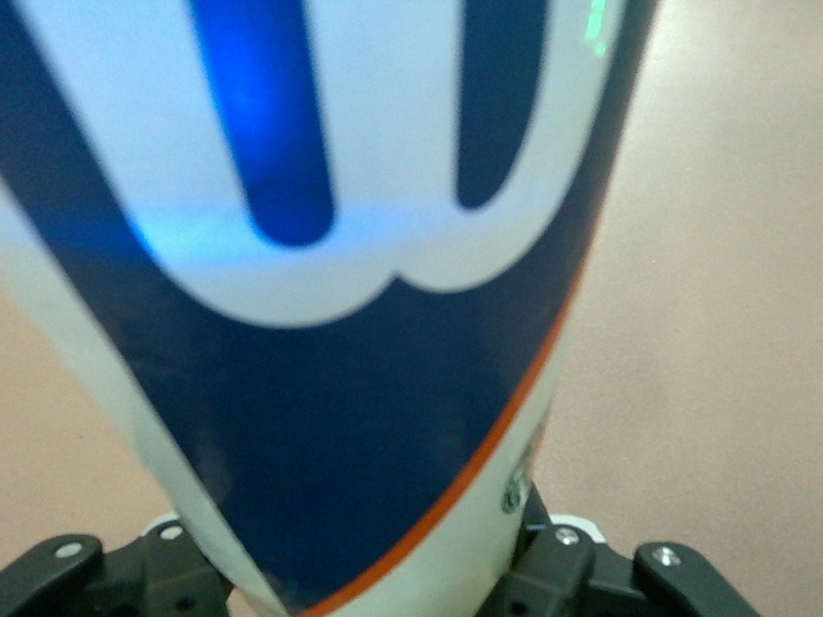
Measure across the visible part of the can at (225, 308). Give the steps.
Physical span ≈ 6.2 cm
Edge pixels: (25, 308), (567, 308)
Apparent span = 567 − 25 = 542 px
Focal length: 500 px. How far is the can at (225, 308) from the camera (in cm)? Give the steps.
Distance from the camera = focal length × physical span ÷ apparent span = 500 × 6.2 ÷ 542 = 5.7 cm
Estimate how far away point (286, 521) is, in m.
0.068
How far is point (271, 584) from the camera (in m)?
0.084
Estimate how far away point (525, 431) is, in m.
0.075
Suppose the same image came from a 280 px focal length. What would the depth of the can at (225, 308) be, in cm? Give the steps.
Distance from the camera = focal length × physical span ÷ apparent span = 280 × 6.2 ÷ 542 = 3.2 cm
